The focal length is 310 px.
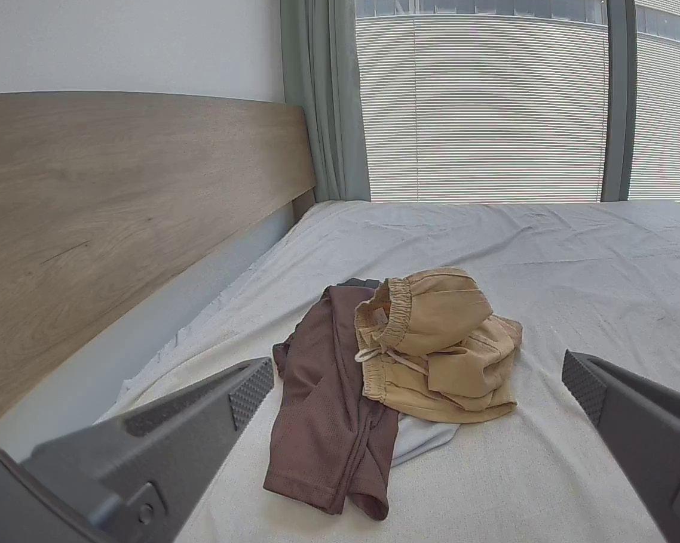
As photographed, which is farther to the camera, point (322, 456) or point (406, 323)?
point (406, 323)

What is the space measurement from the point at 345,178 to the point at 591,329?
3.999ft

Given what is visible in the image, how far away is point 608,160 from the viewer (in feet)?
3.851

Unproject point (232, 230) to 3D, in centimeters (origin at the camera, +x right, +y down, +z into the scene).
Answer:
(-31.0, -11.0, 88.6)

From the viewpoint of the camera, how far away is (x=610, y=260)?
68.2 cm

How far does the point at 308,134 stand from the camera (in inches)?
55.24

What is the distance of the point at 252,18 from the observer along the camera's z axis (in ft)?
3.097

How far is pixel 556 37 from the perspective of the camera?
998 millimetres

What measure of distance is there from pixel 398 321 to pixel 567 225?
977mm

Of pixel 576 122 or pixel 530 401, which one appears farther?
pixel 576 122

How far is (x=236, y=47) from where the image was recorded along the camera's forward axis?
0.895 metres

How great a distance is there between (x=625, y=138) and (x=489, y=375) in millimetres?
1550

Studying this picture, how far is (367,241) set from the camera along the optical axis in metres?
1.017

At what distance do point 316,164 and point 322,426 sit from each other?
50.50 inches

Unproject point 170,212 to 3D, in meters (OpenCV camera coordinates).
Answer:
(-0.379, -0.114, 0.655)

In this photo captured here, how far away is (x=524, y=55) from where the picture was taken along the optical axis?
1089 mm

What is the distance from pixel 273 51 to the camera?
116.0 centimetres

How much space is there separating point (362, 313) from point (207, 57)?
848 millimetres

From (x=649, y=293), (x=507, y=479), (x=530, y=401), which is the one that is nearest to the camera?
(x=507, y=479)

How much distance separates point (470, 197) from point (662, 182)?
3.746 feet

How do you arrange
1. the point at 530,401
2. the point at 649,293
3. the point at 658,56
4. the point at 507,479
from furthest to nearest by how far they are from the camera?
the point at 658,56 → the point at 649,293 → the point at 530,401 → the point at 507,479

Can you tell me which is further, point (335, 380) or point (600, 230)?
point (600, 230)

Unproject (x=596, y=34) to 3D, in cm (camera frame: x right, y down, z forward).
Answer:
(127.8, -118.1, 91.8)
